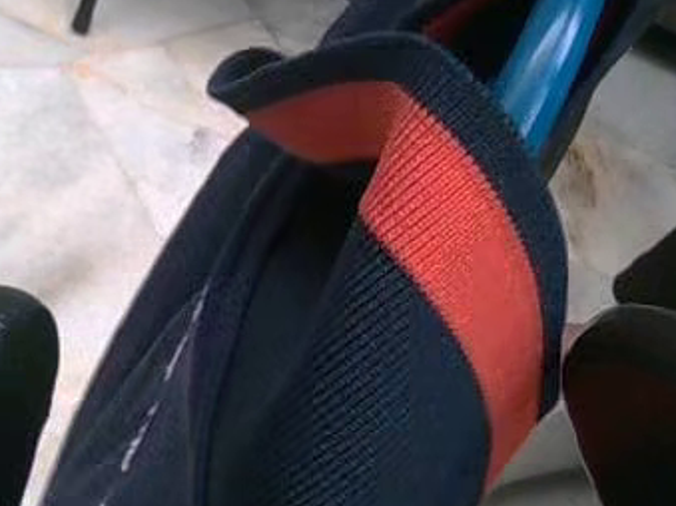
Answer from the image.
Measured from the camera, the farther of the surface at (x=100, y=289) and the surface at (x=292, y=14) is the surface at (x=292, y=14).
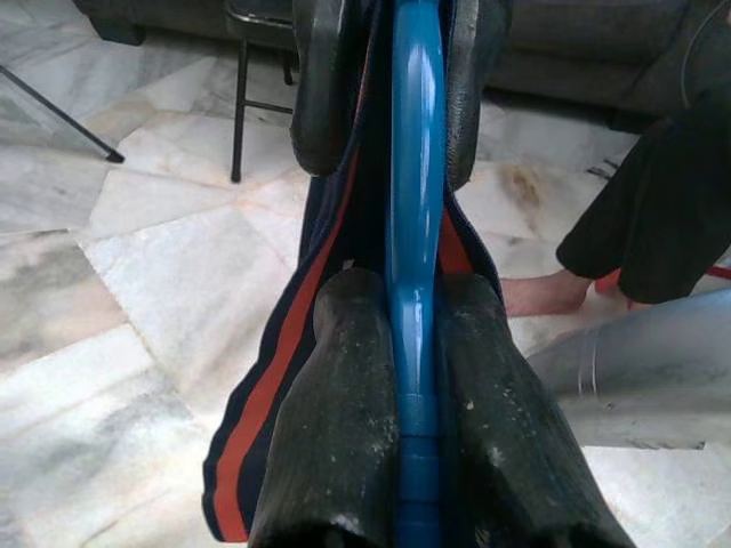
Measured from the camera, the farther of the surface at (x=184, y=159) and the surface at (x=110, y=252) is the surface at (x=184, y=159).
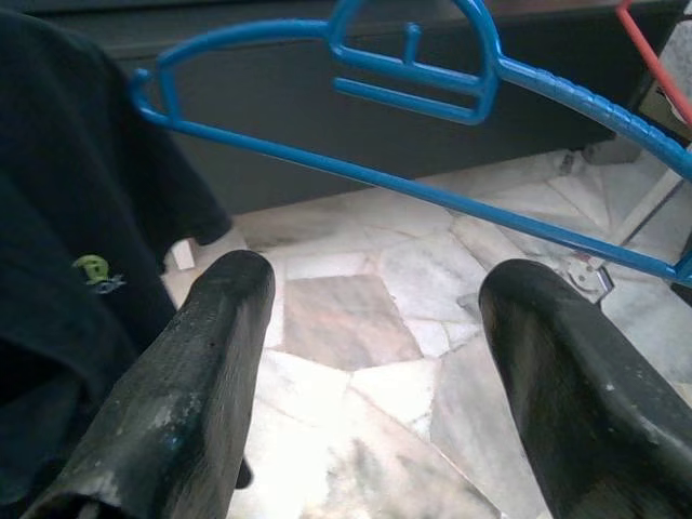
Measured from the camera, the farther of the surface at (x=553, y=276) and the surface at (x=431, y=417) is the surface at (x=431, y=417).
